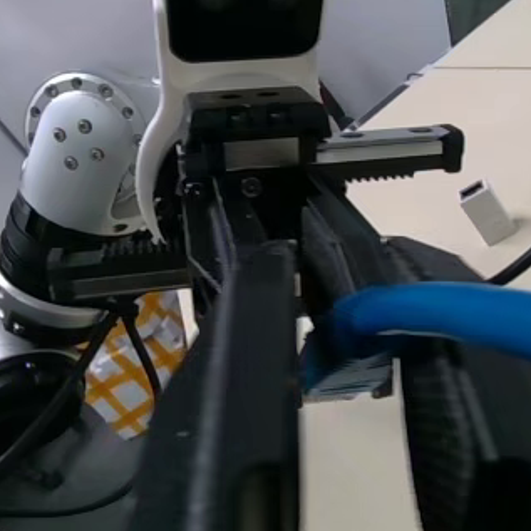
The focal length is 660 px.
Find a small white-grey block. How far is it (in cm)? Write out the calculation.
Pixel: (486, 215)
Endpoints: (469, 185), (504, 238)
Size in pixels = √((504 - 469)² + (238 - 185)²) = 64 px
Real size ≈ 3.9 cm
Distance = focal length · real size / size in pixels = 660 · 3.9 / 64 = 40.2 cm
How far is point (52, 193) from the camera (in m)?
0.272
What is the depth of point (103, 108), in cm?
25.9
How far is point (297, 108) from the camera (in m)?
0.154
